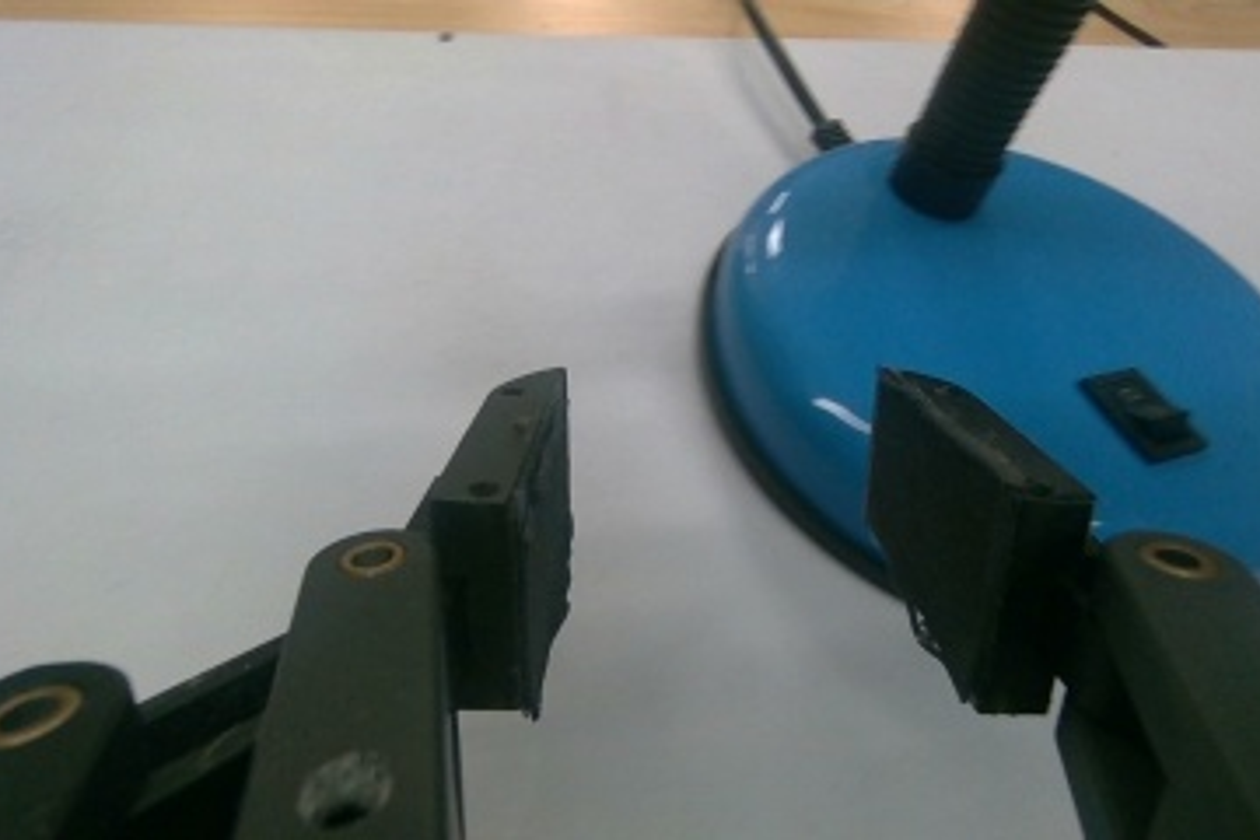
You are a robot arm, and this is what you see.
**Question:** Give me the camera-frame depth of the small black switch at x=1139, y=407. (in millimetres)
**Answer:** 146mm.

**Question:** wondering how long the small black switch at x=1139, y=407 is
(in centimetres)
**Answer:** 2.0cm.

